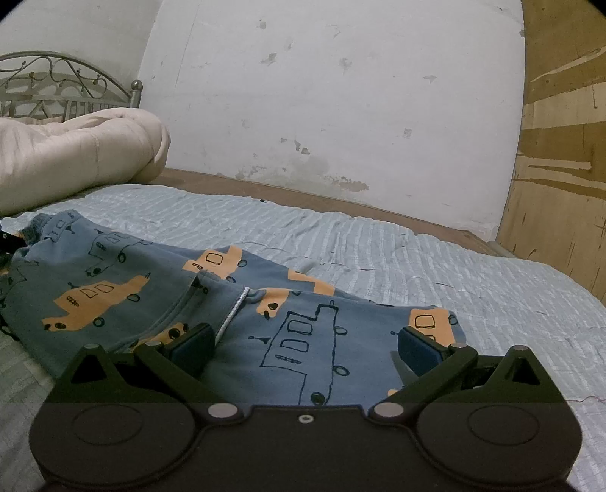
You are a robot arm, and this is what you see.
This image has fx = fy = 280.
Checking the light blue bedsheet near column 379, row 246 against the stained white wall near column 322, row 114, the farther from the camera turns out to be the stained white wall.
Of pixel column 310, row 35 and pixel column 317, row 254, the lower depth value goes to pixel column 317, row 254.
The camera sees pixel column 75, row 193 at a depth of 49.0 centimeters.
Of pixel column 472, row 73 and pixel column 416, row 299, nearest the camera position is pixel column 416, row 299.
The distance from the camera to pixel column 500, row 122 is 108.8 centimeters.
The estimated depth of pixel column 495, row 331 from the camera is 23.5 centimeters.
